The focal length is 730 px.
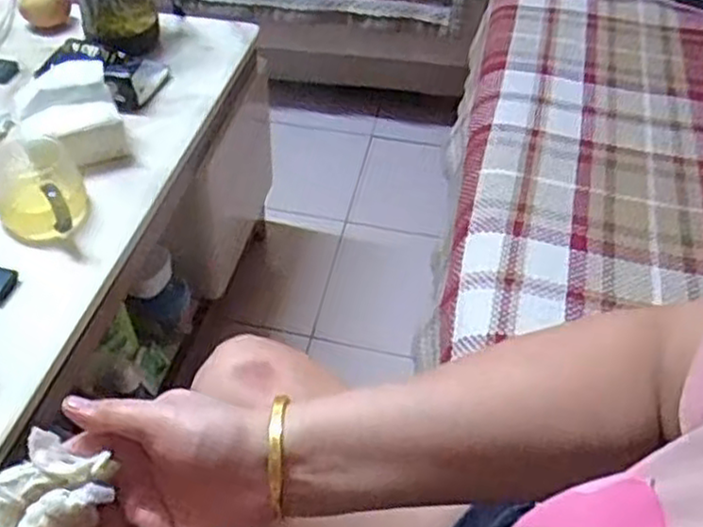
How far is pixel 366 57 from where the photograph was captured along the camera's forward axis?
1.622 metres

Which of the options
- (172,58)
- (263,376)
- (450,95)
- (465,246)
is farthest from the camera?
(450,95)

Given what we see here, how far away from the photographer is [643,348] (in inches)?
15.58

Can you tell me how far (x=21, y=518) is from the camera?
385 mm

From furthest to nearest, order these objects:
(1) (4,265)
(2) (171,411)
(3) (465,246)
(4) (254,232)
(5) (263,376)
1. (4) (254,232)
2. (3) (465,246)
3. (1) (4,265)
4. (5) (263,376)
5. (2) (171,411)

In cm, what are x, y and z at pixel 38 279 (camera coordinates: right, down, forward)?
(-32.6, 1.7, 73.5)

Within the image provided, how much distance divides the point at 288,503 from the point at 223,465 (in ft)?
0.148

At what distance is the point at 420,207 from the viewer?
180.9 centimetres

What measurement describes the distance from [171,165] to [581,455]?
0.661 meters

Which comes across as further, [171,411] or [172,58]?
[172,58]

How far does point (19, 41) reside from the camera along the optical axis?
108.9 cm

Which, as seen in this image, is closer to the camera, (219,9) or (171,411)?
(171,411)

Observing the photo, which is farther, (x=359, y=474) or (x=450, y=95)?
(x=450, y=95)

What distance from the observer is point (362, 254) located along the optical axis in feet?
4.756

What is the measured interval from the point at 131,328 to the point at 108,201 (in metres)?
0.242

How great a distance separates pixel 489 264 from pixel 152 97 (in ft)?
1.645

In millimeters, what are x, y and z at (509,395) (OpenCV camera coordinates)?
(83, 70, 407)

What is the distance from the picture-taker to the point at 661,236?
92.8 cm

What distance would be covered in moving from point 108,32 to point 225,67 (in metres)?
0.177

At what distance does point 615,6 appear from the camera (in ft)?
4.642

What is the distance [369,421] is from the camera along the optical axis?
1.329 feet

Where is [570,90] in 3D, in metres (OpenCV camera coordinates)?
(0.345, -0.277, 1.185)

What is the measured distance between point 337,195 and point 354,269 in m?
0.369
